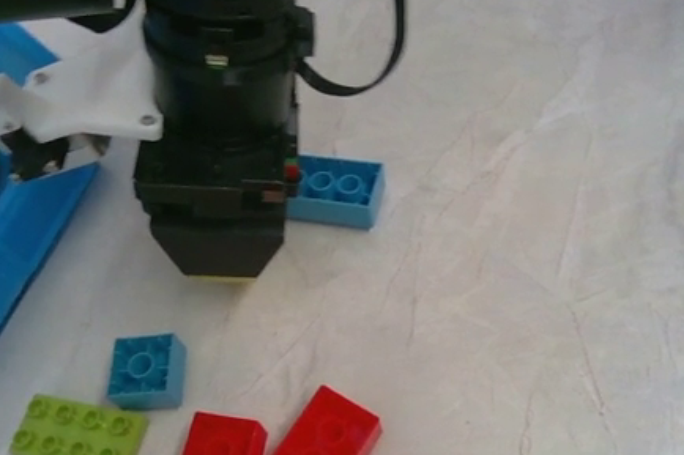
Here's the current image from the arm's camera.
[request] To get the green plate at (82, 436) out of the picture by the shortest sideways route, do I slide it left or right?
[reply] left
[request] Would choosing the small blue brick at (145, 369) be an error if the request was for whichever of the small blue brick at (145, 369) and the longer blue brick at (338, 194) is further right in the image?
[reply] yes
[request] Would the green plate at (82, 436) appear on the left or right if this photo were shown mirrored?
[reply] right
